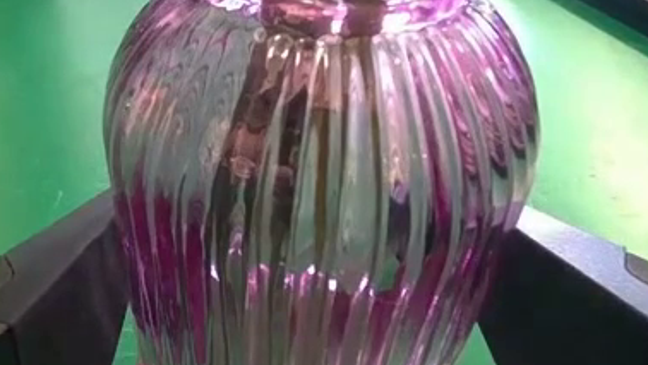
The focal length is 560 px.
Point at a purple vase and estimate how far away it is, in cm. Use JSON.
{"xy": [321, 122], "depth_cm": 6.6}
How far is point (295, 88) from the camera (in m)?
0.067
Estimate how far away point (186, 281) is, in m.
0.077
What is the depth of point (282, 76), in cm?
6.8
